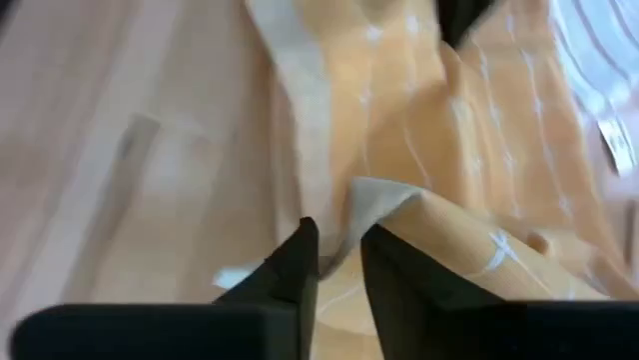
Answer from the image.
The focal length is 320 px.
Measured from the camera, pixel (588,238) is 261 millimeters away.
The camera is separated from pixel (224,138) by 175 millimeters.
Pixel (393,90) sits 197 millimeters from the camera.
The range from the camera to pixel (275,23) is 185 millimeters.
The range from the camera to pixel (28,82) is 147 millimeters.
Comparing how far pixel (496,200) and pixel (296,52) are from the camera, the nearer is pixel (296,52).
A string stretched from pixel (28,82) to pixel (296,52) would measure 128 millimeters.
